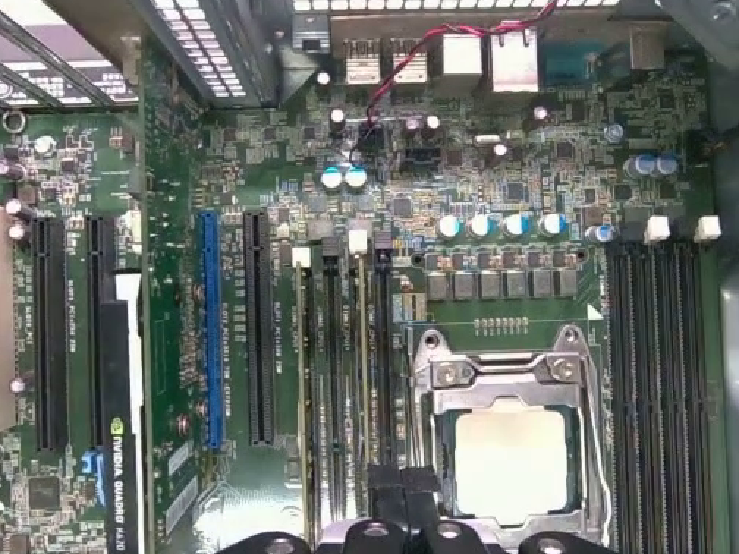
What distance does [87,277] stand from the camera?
0.741ft

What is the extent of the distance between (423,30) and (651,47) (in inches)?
3.38

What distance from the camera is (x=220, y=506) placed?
228 mm

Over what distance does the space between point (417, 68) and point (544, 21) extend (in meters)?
0.048

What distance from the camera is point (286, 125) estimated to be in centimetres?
23.2

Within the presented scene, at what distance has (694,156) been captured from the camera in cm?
23.6

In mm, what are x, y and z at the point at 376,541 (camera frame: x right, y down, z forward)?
(1, 51, 113)

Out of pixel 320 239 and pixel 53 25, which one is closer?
pixel 53 25

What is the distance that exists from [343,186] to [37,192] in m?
0.122

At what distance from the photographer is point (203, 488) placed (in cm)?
21.1

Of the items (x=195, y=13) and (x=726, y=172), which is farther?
(x=726, y=172)

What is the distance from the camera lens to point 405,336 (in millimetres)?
231

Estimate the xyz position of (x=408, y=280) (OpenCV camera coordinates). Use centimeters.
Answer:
(1.5, 0.1, 23.1)

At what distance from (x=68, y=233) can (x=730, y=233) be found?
0.867 feet

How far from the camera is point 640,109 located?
237 mm

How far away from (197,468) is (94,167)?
0.406ft

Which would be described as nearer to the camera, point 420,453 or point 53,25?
point 53,25

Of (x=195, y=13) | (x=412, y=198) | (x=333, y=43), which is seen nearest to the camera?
(x=195, y=13)

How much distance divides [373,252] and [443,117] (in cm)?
6.2

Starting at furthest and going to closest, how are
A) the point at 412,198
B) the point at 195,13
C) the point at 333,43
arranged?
the point at 412,198
the point at 333,43
the point at 195,13

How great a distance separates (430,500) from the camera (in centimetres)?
14.1

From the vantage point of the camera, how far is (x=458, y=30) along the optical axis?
205 millimetres

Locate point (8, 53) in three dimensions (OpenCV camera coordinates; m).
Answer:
(-0.111, -0.069, 0.175)
